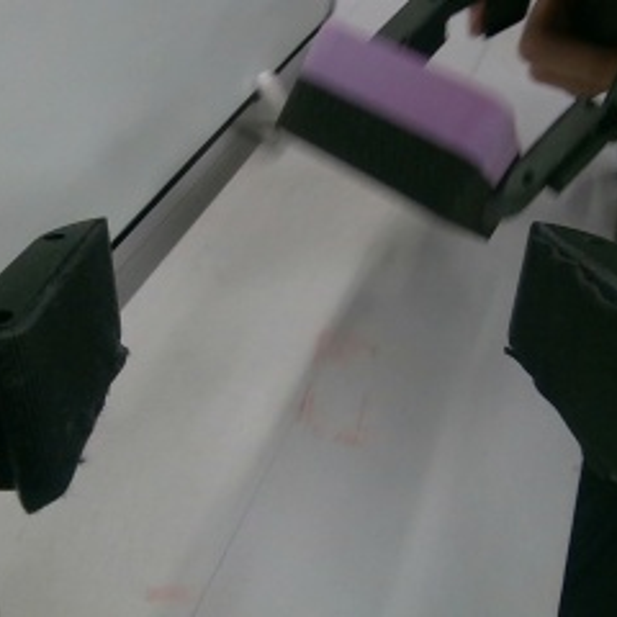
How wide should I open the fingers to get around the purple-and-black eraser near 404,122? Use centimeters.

3.0 centimeters.

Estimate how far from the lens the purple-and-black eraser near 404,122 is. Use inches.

5.6 inches.

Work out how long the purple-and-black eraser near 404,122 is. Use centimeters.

6.0 centimeters.

